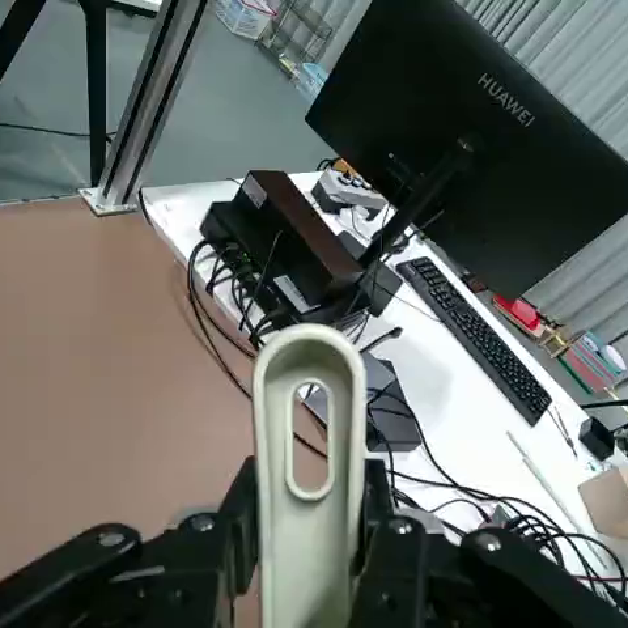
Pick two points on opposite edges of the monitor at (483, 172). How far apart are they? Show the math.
Real size ≈ 51.8 cm
Endpoints: (348, 46), (571, 254)
Size in the image = √((571 − 348)² + (254 − 46)²) = 305 px
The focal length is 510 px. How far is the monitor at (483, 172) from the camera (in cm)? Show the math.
Depth = focal length × real size ÷ size in the image = 510 × 51.8 ÷ 305 = 86.6 cm
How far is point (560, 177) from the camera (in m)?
0.808
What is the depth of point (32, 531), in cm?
43.4
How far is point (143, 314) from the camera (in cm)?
65.1
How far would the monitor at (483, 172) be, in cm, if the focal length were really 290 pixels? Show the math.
Depth = focal length × real size ÷ size in the image = 290 × 51.8 ÷ 305 = 49.3 cm
